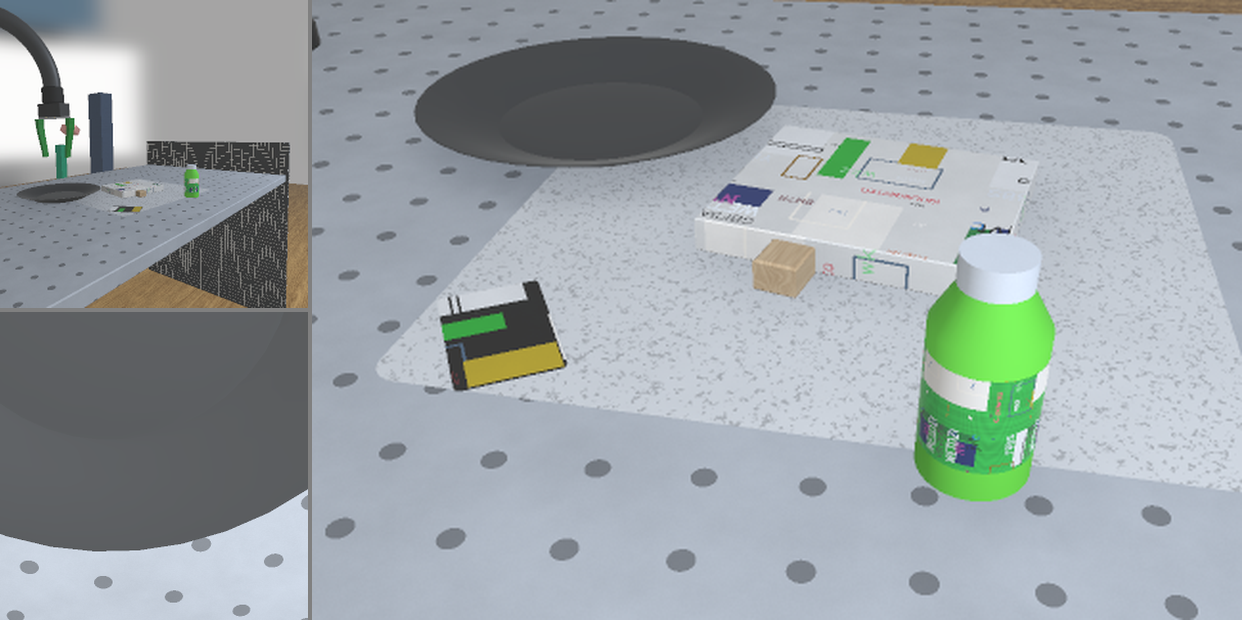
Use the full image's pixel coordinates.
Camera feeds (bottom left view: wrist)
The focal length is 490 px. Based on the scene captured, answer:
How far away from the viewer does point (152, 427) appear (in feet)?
0.777

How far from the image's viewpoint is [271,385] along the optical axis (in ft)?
0.739

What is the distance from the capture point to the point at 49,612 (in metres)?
0.313

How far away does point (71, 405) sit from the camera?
0.227 m

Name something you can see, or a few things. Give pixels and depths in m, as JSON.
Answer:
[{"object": "plate", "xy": [107, 350], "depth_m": 0.213}]

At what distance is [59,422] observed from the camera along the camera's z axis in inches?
9.12

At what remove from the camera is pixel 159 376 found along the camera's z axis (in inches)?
8.75
